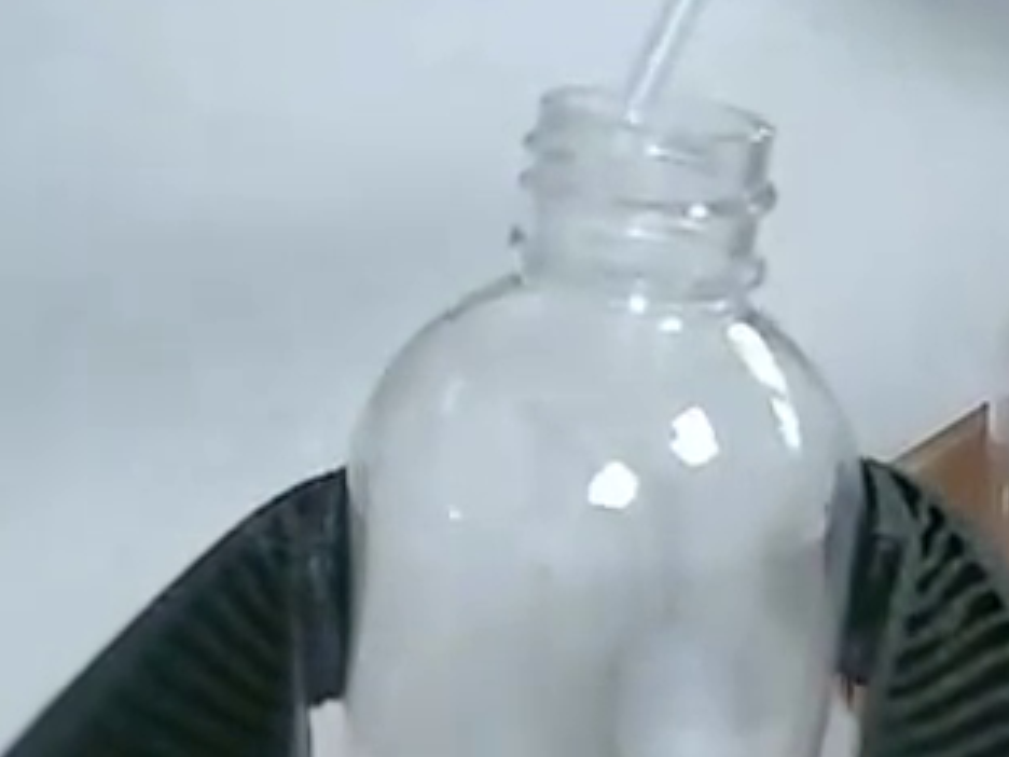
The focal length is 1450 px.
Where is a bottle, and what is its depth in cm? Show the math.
Pixel: (599, 480)
Endpoints: (358, 563), (845, 589)
Span in the image = √((845 - 358)² + (589 - 563)²) = 488 px
True span ≈ 4.2 cm
Distance from the camera = focal length × true span / span in the image = 1450 × 4.2 / 488 = 12.5 cm
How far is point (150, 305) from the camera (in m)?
0.394
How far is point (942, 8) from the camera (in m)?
0.525
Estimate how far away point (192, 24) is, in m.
0.557
